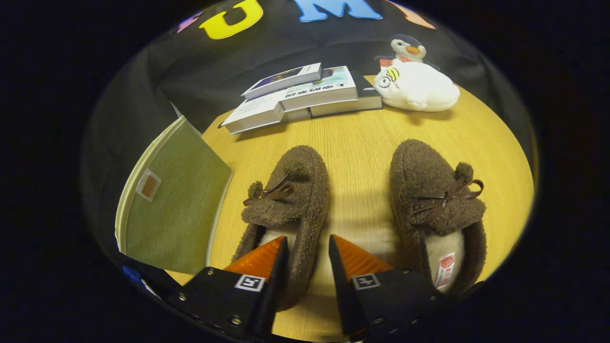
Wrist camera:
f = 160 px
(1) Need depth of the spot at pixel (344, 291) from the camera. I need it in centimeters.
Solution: About 6.0 centimetres.
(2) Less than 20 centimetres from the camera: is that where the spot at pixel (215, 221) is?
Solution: No.
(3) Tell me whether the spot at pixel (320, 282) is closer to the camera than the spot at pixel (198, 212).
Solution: Yes.
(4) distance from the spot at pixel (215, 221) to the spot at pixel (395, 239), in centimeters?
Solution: About 29.4 centimetres.
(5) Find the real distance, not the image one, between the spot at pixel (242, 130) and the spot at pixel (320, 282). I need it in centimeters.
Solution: About 37.2 centimetres.
